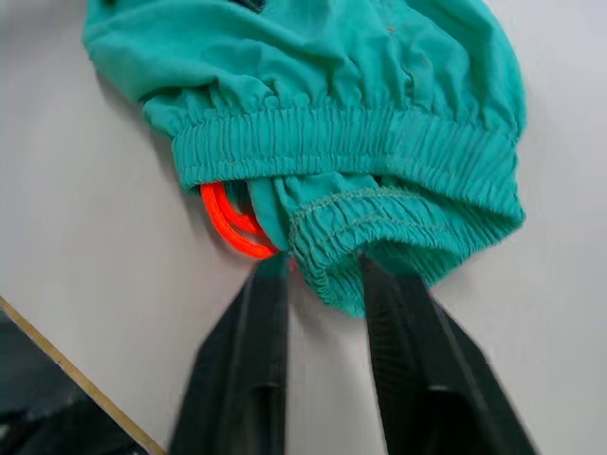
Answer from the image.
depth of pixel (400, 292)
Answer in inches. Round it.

Its depth is about 3 in.

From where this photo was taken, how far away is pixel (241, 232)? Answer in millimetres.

Pixel (241, 232) sits about 143 mm away.

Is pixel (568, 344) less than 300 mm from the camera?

Yes.

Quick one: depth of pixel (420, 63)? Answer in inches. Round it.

5 in from the camera.

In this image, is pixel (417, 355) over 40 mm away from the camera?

Yes.

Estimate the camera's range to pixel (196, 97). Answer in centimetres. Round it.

Around 15 cm.

